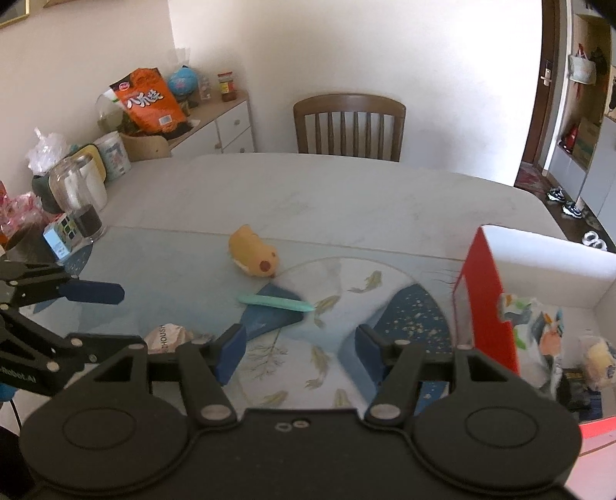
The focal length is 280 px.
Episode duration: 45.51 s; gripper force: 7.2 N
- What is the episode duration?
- 45.51 s
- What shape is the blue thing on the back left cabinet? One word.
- Round
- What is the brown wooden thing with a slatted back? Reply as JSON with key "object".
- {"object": "chair"}
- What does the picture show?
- A black robot gripper faces a table in a room, with a few small items on it, an open box on the right and more household things around.
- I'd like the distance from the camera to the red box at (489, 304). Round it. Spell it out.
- twenty-two centimetres
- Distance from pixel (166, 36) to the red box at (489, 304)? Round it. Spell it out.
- one hundred fifty-two centimetres
